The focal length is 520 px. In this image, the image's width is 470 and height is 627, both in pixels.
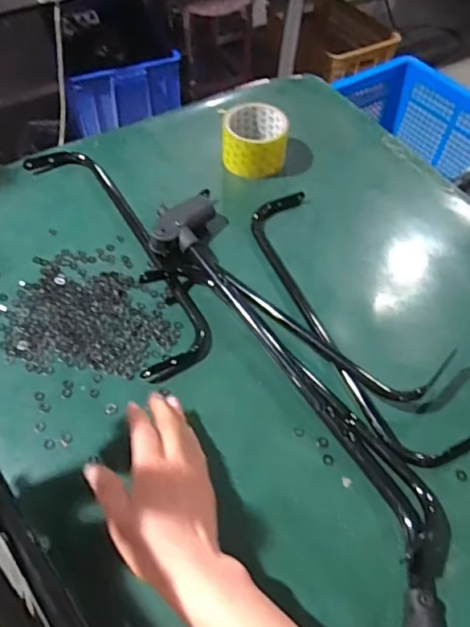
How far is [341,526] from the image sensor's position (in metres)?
0.459

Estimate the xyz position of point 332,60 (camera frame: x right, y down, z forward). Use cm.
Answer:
(34.0, -88.6, 180.5)

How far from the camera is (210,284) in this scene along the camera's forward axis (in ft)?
1.857

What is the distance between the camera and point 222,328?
56.2cm

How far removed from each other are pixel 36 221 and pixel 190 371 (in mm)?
282

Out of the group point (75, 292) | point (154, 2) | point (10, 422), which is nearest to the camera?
point (10, 422)

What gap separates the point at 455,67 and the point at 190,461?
8.245ft

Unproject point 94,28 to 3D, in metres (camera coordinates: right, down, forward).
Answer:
(-0.410, -0.829, 1.489)

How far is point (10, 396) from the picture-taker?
1.655 ft

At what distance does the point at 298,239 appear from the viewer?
0.656 meters

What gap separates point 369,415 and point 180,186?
384mm

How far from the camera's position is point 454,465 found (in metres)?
0.489

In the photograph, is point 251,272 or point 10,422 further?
point 251,272

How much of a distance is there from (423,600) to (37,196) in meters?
0.599

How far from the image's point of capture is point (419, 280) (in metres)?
0.627

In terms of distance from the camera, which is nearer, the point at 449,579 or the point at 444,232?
the point at 449,579

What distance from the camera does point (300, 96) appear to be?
779 mm

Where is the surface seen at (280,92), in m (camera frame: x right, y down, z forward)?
(0.070, -0.339, 0.791)

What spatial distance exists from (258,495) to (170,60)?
1331 mm

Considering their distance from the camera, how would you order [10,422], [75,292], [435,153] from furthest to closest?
[435,153] > [75,292] > [10,422]

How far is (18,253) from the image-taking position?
60.3 centimetres

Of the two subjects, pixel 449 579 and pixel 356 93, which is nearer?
pixel 449 579

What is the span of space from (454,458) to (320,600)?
181mm
